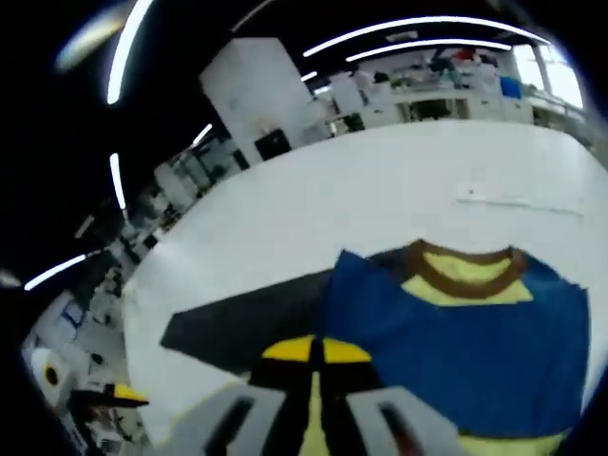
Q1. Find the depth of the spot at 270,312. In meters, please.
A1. 0.244 m

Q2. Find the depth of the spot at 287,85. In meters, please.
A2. 2.122 m

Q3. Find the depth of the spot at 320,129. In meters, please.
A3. 2.380 m

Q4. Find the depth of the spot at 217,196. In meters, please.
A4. 1.107 m

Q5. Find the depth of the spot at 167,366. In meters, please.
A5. 0.234 m

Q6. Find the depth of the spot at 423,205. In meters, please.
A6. 0.269 m

